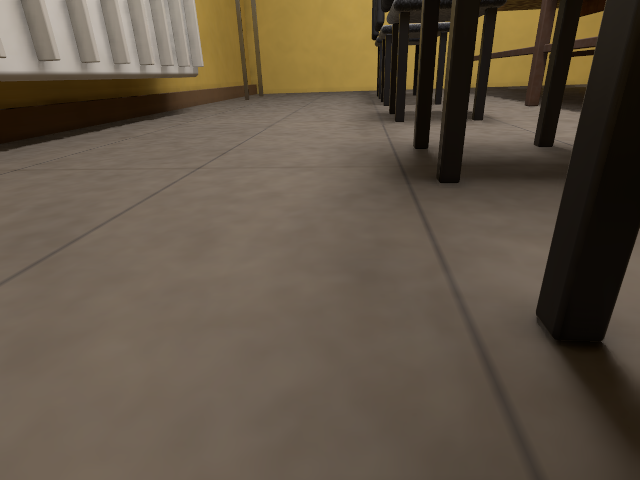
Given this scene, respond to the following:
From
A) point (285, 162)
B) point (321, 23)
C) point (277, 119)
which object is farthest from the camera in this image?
point (321, 23)

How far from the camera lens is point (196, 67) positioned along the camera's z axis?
2585 mm

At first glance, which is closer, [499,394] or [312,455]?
[312,455]

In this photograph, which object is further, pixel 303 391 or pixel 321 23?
pixel 321 23

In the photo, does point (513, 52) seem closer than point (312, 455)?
No

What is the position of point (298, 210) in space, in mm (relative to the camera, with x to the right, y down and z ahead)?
(-36, -49, 635)

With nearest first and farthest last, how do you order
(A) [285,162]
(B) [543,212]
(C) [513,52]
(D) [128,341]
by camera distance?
(D) [128,341], (B) [543,212], (A) [285,162], (C) [513,52]

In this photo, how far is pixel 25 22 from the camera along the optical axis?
126.4cm

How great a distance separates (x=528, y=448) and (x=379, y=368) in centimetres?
10.4

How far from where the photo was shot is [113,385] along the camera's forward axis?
28.2cm

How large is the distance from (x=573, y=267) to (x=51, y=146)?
1.63 m

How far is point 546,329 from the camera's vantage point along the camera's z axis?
0.33 metres

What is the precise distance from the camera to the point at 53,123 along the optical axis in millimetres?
1735

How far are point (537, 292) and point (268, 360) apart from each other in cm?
27.2

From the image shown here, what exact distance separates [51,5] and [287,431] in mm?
1755

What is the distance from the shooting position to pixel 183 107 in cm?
301.0

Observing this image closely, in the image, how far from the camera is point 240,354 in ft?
1.01

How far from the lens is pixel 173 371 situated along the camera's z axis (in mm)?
293

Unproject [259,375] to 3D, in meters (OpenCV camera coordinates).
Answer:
(-0.045, 0.101, 0.286)

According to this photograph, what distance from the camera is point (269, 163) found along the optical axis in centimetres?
98.7

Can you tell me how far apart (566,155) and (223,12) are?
4.14 meters

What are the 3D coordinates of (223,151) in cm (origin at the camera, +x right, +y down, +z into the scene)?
(-29.5, -27.1, 117.1)

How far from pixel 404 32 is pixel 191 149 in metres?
1.01
